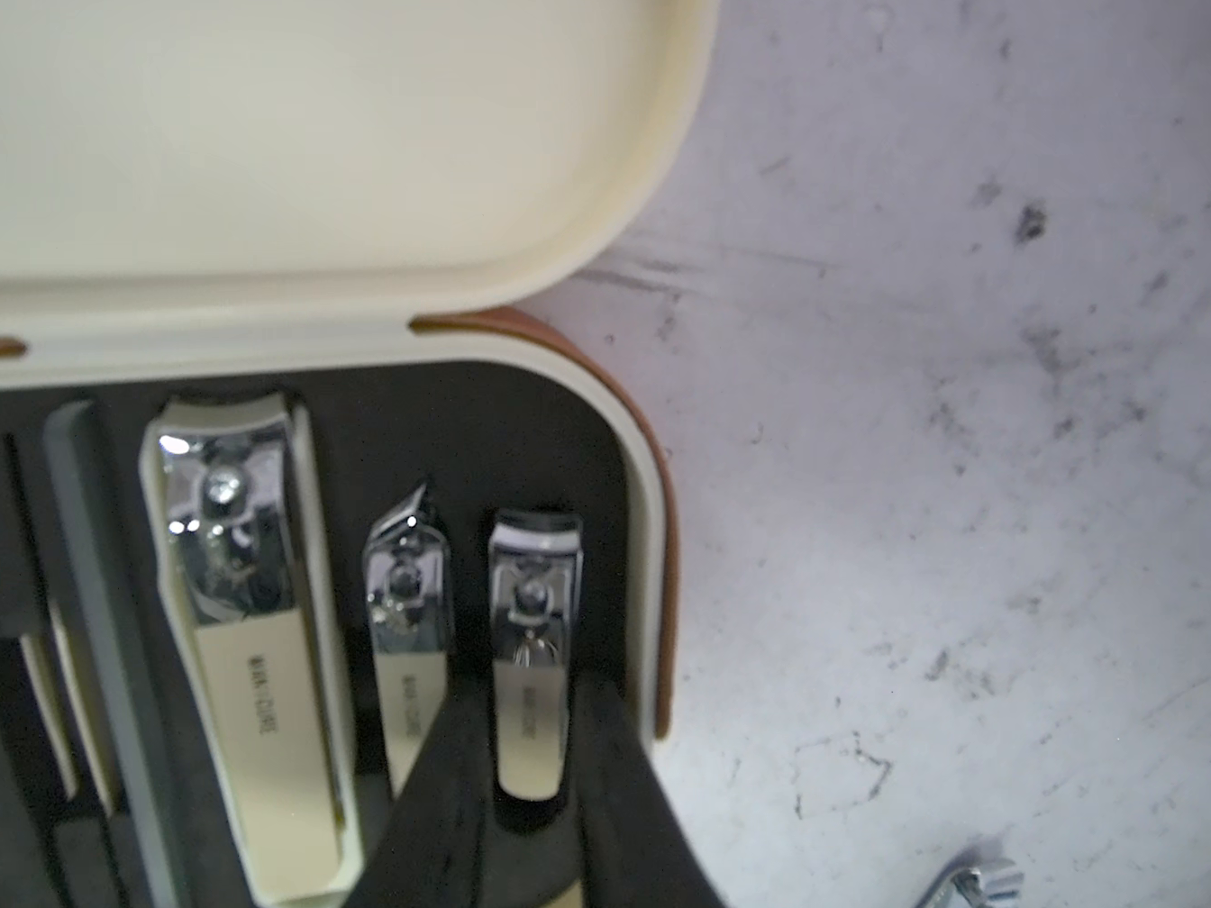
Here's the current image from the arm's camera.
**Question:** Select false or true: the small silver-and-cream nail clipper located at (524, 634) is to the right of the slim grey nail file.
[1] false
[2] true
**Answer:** 2

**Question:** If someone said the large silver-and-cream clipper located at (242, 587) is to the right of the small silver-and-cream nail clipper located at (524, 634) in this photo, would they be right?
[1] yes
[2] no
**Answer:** 2

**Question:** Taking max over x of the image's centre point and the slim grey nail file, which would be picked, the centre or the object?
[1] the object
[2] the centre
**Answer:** 2

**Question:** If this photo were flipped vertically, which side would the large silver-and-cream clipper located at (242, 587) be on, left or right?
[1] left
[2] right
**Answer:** 1

